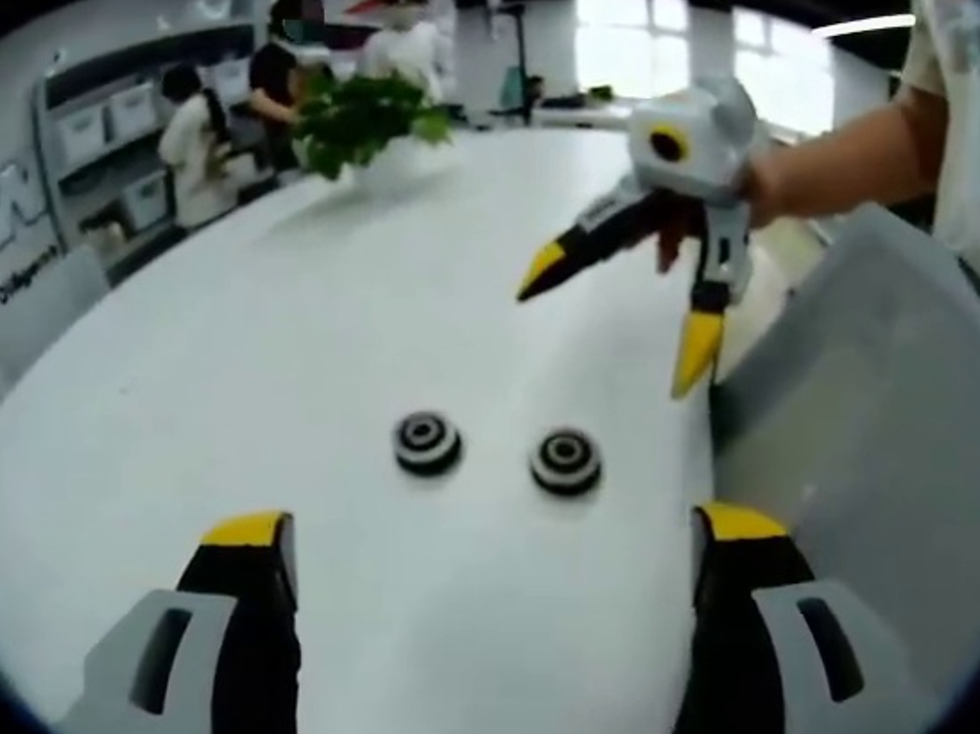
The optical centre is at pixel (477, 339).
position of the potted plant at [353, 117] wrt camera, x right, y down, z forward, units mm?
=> -250, -422, 610
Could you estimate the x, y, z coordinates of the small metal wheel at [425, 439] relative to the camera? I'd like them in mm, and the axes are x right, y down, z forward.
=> -36, 63, 226
